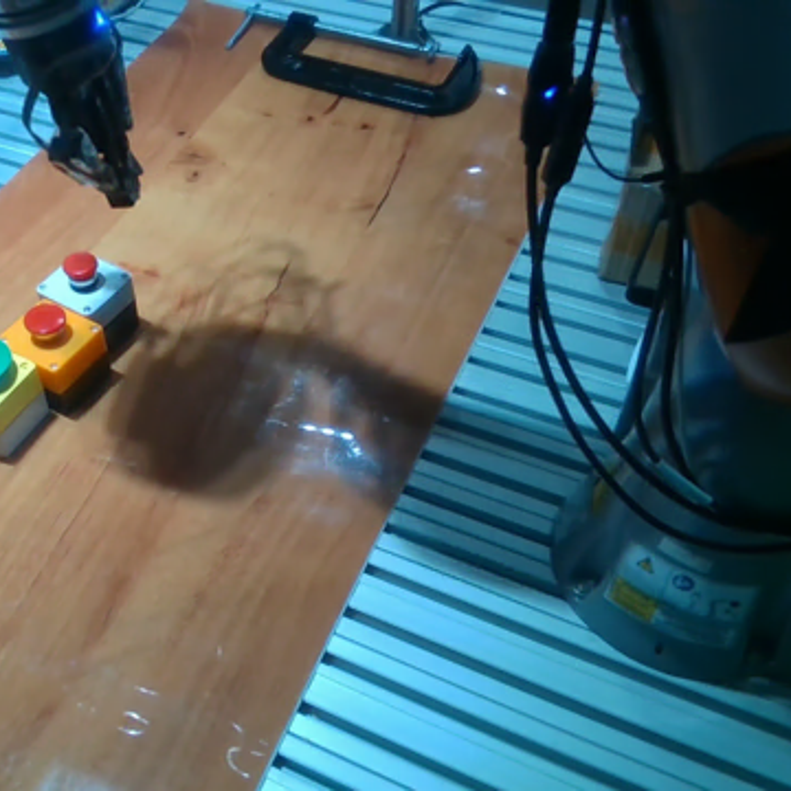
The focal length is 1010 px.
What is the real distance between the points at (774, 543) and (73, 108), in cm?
57.3
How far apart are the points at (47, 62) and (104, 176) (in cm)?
10.1
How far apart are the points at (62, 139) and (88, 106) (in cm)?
3.6
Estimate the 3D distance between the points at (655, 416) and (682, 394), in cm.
2.3
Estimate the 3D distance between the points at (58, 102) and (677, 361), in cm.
47.7
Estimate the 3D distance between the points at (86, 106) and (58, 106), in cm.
2.5
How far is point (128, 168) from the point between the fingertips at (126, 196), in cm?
2.7
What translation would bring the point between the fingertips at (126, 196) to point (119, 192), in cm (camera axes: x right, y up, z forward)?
-0.2, -0.2, -2.7
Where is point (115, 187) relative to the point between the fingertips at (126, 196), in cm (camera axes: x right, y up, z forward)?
-0.5, 0.1, -3.2
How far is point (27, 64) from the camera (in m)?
0.72
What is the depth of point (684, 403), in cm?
68.2
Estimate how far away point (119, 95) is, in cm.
82.1
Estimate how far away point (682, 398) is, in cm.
68.4
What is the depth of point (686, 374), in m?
0.69
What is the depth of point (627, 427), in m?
0.72
